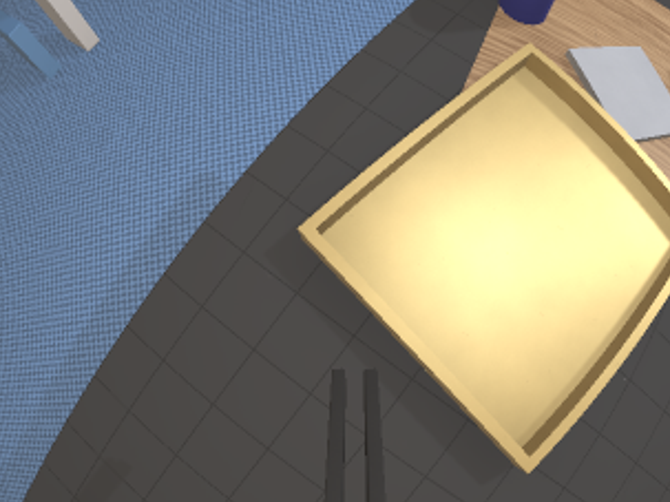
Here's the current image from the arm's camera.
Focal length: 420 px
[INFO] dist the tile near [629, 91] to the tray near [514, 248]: 19 centimeters
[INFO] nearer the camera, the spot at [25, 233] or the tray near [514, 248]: The tray near [514, 248]
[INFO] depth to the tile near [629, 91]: 27 centimeters
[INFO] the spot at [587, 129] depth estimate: 27 centimeters
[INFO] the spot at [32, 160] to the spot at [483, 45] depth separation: 75 centimeters
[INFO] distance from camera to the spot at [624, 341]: 22 centimeters
